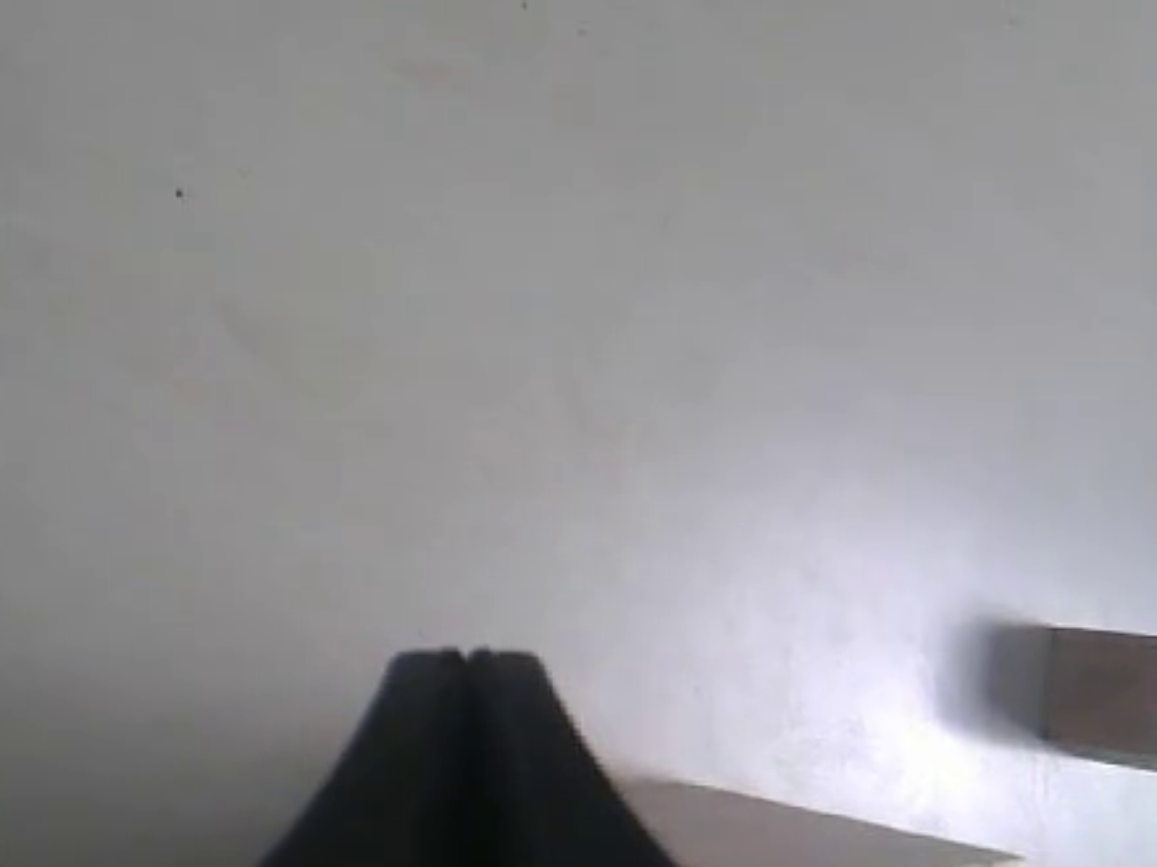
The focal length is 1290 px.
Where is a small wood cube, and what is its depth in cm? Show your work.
Pixel: (1132, 697)
Edge pixels: (1125, 762), (1138, 633)
Size in the image = √((1138 − 1125)² + (762 − 633)²) = 130 px
True size ≈ 4.2 cm
Distance = focal length × true size ÷ size in the image = 1290 × 4.2 ÷ 130 = 41.7 cm
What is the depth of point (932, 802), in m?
0.389
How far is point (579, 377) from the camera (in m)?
0.295
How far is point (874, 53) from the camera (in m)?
0.390
